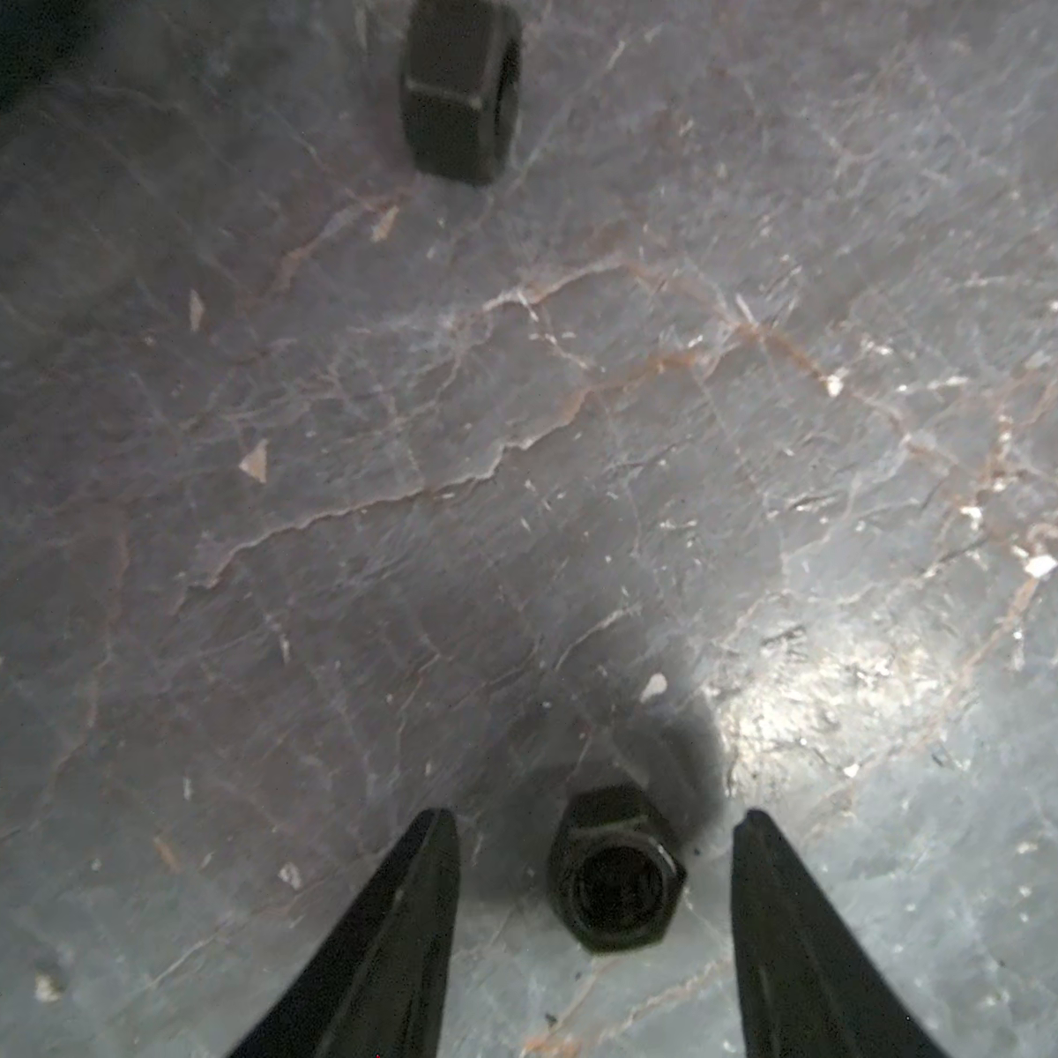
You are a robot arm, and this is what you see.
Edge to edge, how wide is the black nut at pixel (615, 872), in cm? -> 2.1 cm
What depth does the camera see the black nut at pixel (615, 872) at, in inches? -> 3.8 in
